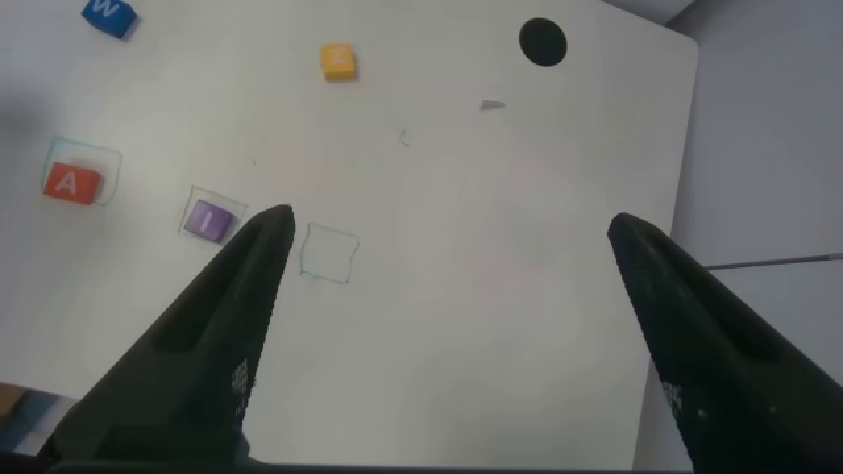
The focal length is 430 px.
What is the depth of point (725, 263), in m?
0.435
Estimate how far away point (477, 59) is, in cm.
46.8
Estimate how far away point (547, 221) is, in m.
0.461
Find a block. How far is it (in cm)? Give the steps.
Position in the image: (71, 184)
Opposite edges: (68, 199), (76, 166)
Size in pixels = sqrt((76 - 68)^2 + (199 - 166)^2) = 34 px
True size ≈ 2.9 cm
Depth = focal length * true size / size in pixels = 430 * 2.9 / 34 = 36.7 cm
